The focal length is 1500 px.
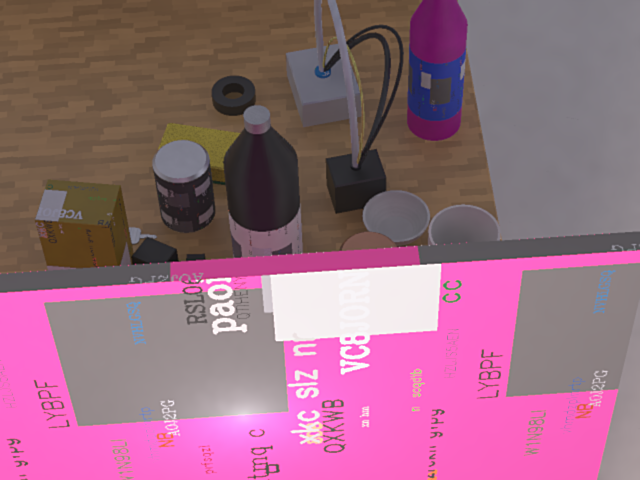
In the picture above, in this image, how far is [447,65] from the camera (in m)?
1.982

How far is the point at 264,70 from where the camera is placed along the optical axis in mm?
2189

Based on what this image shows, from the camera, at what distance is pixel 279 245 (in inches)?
71.76

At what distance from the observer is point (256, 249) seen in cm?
182.4

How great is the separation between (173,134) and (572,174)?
1316mm

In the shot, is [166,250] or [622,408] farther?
[622,408]

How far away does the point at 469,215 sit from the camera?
1897mm

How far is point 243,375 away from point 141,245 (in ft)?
2.080

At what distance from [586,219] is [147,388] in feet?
6.223

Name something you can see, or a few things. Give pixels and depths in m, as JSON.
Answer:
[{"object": "bottle", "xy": [262, 190], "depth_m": 1.738}, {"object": "box", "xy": [83, 225], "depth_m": 1.807}]

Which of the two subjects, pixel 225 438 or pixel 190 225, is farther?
pixel 190 225

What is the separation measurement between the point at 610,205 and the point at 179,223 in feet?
4.500

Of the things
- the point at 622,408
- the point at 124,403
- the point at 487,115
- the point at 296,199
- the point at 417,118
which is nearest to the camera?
the point at 124,403

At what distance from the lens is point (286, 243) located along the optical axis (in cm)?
182.8

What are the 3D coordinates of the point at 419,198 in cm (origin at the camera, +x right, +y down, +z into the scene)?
(13.2, -5.5, 198.5)

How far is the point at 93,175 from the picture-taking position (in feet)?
6.783

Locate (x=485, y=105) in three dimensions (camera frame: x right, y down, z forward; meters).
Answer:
(0.363, -0.295, 3.290)

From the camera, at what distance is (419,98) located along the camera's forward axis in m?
2.039
